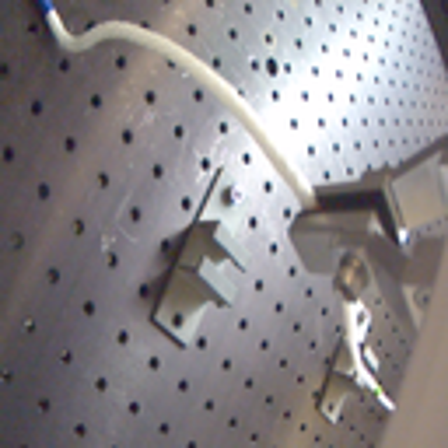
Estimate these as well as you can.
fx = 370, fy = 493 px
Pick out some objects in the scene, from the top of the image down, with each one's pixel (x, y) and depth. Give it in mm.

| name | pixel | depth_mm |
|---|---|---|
| gray metal bracket | [197, 278] | 214 |
| gray metal bracket | [337, 386] | 314 |

